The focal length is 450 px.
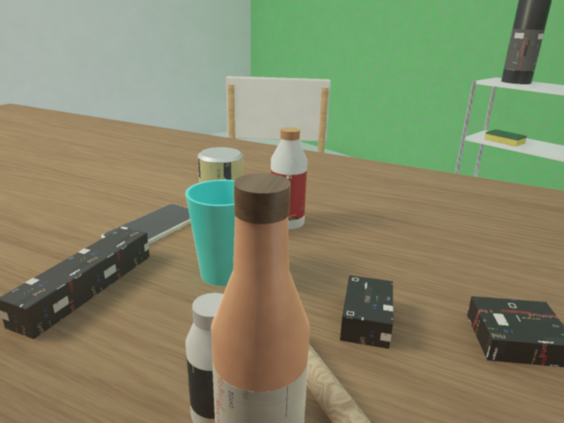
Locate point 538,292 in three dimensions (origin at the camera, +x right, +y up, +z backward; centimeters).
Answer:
(32.2, -10.2, -56.3)

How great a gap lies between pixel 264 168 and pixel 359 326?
577 mm

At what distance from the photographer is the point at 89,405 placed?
0.39 metres

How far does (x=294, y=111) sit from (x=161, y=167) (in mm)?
987

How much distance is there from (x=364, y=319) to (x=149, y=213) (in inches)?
16.55

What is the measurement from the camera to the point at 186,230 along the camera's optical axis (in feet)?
2.28

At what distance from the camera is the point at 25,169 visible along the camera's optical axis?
93.1cm

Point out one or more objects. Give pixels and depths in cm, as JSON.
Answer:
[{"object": "cup", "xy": [213, 228], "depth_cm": 51.6}, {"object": "box", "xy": [368, 311], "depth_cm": 46.4}, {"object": "bottle", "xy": [294, 170], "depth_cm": 67.0}]

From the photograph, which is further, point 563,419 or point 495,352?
point 495,352

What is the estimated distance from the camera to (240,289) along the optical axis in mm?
247

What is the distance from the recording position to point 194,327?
0.34m

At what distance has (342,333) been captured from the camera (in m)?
0.47

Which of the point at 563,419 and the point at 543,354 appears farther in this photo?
the point at 543,354

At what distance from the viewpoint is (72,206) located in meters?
0.77

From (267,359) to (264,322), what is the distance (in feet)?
0.07

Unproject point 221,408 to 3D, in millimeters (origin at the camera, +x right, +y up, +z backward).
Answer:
(-37, -121, -275)

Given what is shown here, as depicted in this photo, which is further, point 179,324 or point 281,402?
point 179,324

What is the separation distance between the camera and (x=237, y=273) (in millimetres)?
248
